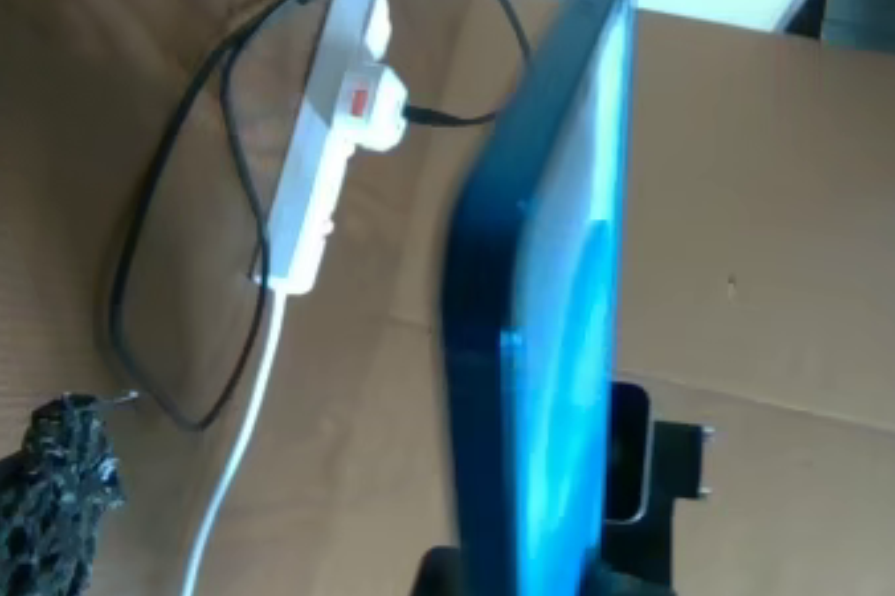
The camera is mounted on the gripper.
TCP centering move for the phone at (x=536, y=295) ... Right 0.2 centimeters, up 2.3 centimeters.
